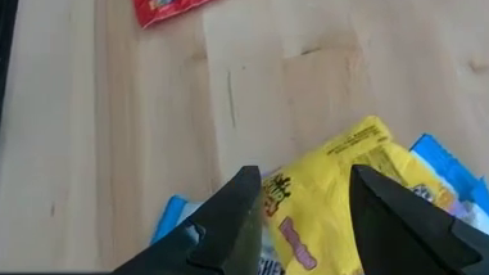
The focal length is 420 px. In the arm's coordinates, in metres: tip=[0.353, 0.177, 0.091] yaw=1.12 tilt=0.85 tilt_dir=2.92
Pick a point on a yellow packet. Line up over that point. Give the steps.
Yellow packet: pixel (326, 201)
Where the gripper would land: (345, 235)
Gap right in the image ≈ -0.007 m
Gap up in the image ≈ 0.014 m
Image right, in the arm's axes = (cos(yaw), sin(yaw)) = (cos(1.12), sin(1.12)) = (0.436, 0.900)
Image up, in the arm's axes = (-sin(yaw), cos(yaw)) = (-0.900, 0.436)
Move = gap right * image right + gap up * image up = -0.007 * (0.436, 0.900) + 0.014 * (-0.900, 0.436) = (-0.016, 0.000) m
New position = tip + move = (0.353, 0.177) + (-0.016, 0.000) = (0.337, 0.177) m
Distance to move = sqrt((-0.016)^2 + 0.000^2) = 0.016 m
Lined up to begin with (within 0.02 m)? 0.016 < 0.02, so yes
